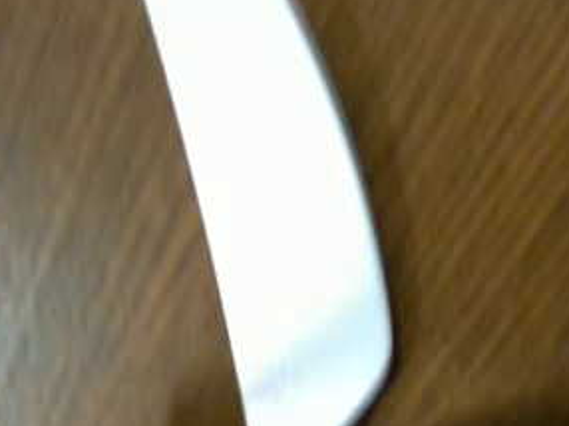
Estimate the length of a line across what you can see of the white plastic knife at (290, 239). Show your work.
True span ≈ 2.2 cm
Edge pixels: (211, 257), (371, 221)
Span in the image = sqrt((371 - 211)^2 + (257 - 221)^2) = 164 px
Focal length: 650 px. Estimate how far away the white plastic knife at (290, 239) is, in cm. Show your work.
Depth = focal length * true span / span in the image = 650 * 2.2 / 164 = 8.7 cm
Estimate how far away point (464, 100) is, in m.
0.080
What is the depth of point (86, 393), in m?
0.102
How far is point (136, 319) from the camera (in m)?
0.096
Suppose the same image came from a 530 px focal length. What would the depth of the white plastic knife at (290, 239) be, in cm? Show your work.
Depth = focal length * true span / span in the image = 530 * 2.2 / 164 = 7.1 cm
